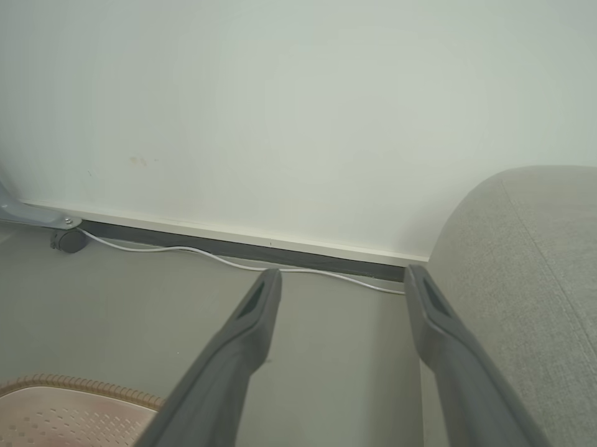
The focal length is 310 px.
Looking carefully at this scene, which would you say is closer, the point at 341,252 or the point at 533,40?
the point at 533,40

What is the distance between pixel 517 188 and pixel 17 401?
1.812 feet

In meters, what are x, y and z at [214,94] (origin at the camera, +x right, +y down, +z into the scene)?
(-0.134, -0.208, 0.530)

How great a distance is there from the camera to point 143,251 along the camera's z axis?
2.455 ft

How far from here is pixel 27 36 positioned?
1.825 ft

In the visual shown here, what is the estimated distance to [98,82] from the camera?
574 mm

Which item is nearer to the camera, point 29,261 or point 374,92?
point 374,92

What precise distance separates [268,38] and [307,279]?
437 mm

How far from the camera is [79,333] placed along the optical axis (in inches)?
22.13

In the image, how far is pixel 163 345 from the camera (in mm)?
533

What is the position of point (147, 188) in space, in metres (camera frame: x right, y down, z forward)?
(-0.314, -0.072, 0.686)

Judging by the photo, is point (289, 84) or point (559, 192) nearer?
point (559, 192)

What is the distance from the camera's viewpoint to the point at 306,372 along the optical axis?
0.479 metres

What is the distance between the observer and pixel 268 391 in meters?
0.456

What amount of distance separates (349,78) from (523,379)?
1.418 feet

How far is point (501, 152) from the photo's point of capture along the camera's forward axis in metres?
0.453

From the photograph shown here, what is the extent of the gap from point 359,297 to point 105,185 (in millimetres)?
591

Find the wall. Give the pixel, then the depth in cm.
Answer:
(313, 92), 48.5 cm

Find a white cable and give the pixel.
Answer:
(186,248)
